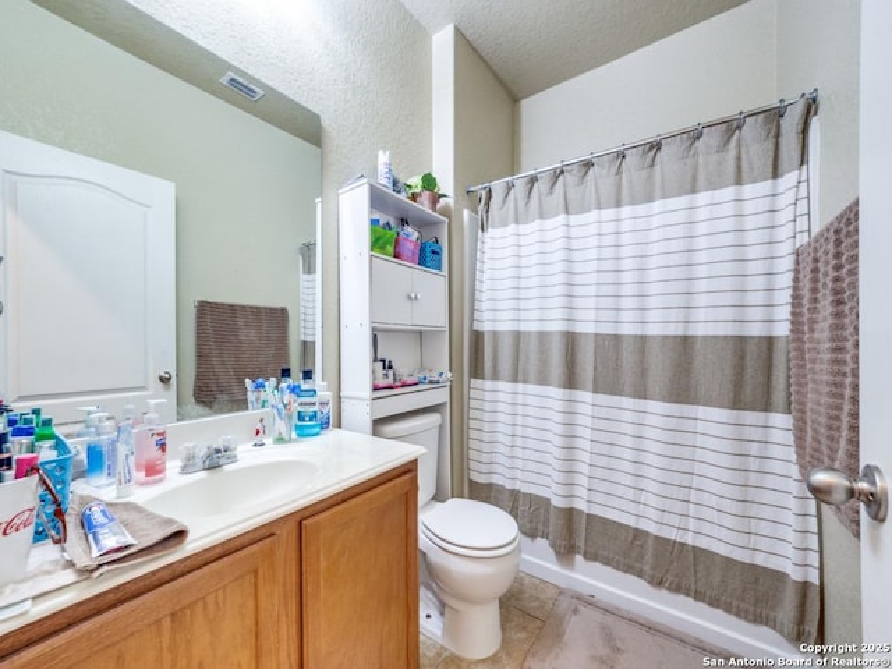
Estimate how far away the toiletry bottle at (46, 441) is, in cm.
67.1
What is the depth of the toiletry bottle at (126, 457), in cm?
76.8
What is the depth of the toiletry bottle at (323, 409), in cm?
127.3
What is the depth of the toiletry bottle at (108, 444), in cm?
79.2
